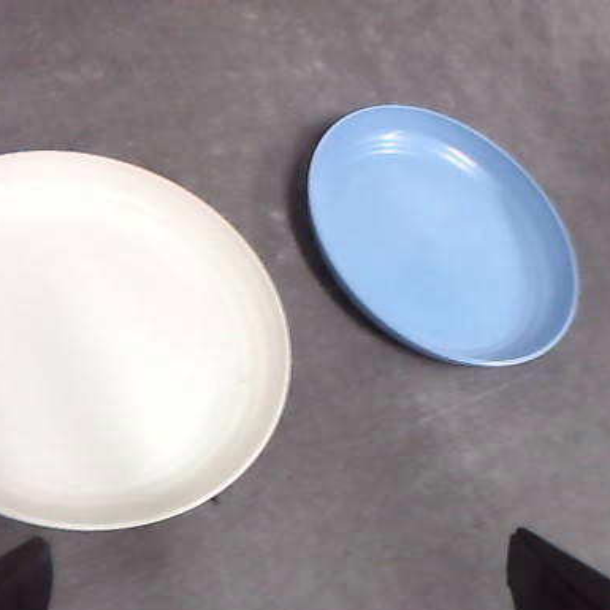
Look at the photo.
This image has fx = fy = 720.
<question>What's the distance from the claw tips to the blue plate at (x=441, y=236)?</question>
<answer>about 0.403 metres</answer>
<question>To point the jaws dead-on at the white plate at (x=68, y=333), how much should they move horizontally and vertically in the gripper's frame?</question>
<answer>left by 0.109 metres and down by 0.033 metres</answer>
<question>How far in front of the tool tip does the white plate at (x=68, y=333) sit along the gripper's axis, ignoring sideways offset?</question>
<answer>about 0.242 metres</answer>
